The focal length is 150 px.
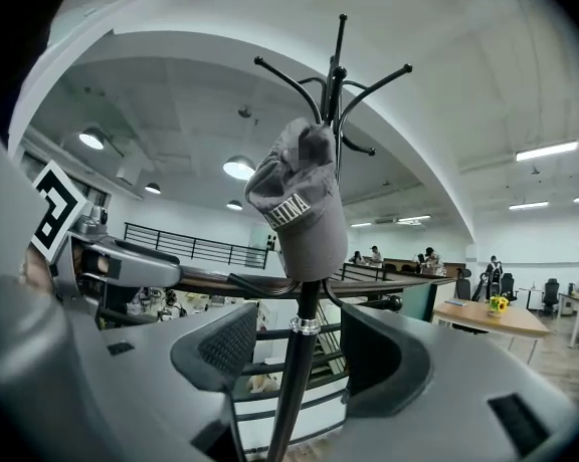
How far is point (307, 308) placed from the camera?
0.741 feet

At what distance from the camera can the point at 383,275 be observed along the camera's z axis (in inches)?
121.92

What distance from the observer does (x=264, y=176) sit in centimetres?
18.8

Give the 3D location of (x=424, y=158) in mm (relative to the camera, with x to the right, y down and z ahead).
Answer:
(1359, -741, 1128)

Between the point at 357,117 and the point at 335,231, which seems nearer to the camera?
the point at 335,231

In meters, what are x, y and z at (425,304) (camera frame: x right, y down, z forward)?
(1.105, 0.609, 0.907)

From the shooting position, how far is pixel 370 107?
808 millimetres

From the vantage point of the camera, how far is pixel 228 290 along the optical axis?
467mm

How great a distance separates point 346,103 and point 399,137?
0.551 meters

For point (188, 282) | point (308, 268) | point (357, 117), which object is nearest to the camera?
point (308, 268)

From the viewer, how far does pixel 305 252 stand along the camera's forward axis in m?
0.205

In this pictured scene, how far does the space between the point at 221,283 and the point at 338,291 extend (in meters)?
0.486

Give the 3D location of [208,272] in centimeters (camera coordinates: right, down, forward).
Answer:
(-28.5, 14.7, 49.3)

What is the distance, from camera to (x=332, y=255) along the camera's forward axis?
0.686 feet

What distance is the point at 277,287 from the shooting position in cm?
54.0

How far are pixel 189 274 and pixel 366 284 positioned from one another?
0.804 meters

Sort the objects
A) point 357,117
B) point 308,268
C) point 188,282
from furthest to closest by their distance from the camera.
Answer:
1. point 357,117
2. point 188,282
3. point 308,268

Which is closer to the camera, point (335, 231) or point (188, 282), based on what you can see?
point (335, 231)

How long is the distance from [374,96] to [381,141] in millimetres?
379

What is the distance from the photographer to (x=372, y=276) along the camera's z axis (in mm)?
3349

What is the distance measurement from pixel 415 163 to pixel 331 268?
1.743 m

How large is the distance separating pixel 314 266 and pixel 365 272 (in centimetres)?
398.2

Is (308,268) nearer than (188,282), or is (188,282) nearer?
(308,268)
